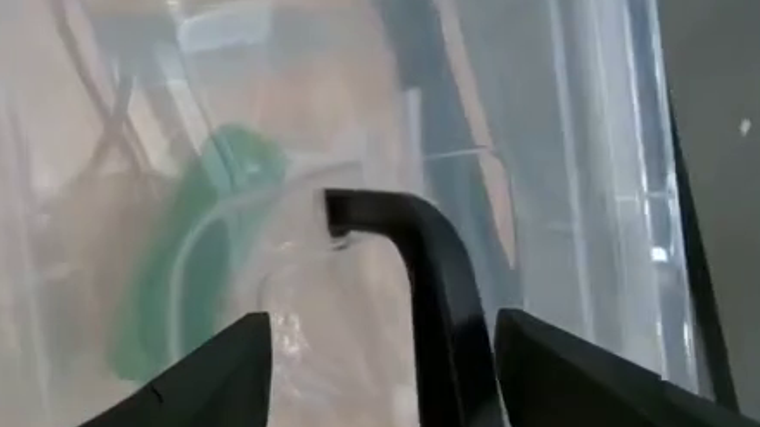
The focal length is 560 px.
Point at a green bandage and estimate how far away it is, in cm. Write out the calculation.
Location: (192, 261)
Edges: (139, 380), (251, 130)
Apparent size = √((251 - 139)² + (380 - 130)²) = 274 px
Real size ≈ 13.1 cm
Distance from the camera = focal length × real size / apparent size = 560 × 13.1 / 274 = 26.8 cm
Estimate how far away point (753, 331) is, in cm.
155.0
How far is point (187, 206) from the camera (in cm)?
26.8
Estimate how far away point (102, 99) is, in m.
0.26
